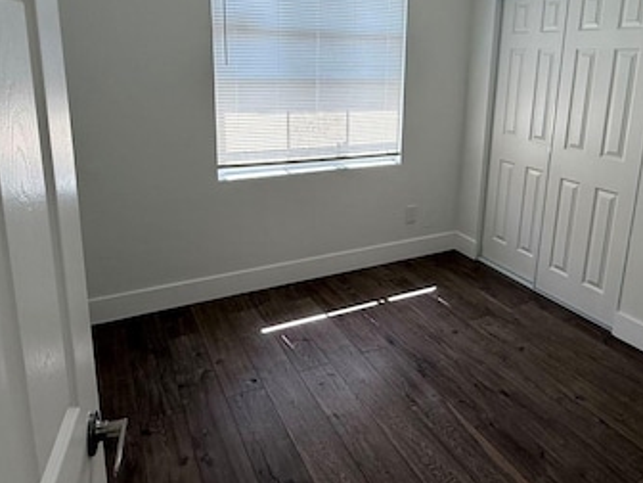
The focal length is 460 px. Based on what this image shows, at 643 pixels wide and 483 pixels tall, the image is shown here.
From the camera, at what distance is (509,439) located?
1964 millimetres

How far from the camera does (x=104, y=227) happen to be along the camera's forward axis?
2.64 meters

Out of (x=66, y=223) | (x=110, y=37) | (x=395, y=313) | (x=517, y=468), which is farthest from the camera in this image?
(x=395, y=313)

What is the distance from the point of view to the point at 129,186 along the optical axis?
262 cm

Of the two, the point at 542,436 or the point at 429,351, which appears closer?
the point at 542,436

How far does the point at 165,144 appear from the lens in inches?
103

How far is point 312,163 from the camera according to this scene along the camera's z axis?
3031 millimetres

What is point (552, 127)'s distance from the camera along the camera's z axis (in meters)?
2.69

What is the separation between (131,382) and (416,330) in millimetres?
1452

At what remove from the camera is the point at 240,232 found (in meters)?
2.98

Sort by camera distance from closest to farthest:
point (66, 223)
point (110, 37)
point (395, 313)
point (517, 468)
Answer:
point (66, 223)
point (517, 468)
point (110, 37)
point (395, 313)

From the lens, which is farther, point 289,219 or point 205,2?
point 289,219

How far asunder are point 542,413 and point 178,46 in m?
2.52

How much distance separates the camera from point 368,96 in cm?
298

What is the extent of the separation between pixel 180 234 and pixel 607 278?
2.47 meters

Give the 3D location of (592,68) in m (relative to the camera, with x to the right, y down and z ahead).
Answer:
(1.54, -0.98, 2.37)

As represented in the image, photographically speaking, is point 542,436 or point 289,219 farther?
point 289,219

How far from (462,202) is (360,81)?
1277mm

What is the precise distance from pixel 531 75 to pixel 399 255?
157cm

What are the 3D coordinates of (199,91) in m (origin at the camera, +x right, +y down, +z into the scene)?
(-0.67, -0.86, 2.57)

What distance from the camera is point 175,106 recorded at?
2556 mm

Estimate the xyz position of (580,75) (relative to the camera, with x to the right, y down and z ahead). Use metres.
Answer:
(1.51, -0.96, 2.44)

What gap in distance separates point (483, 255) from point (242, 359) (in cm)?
194
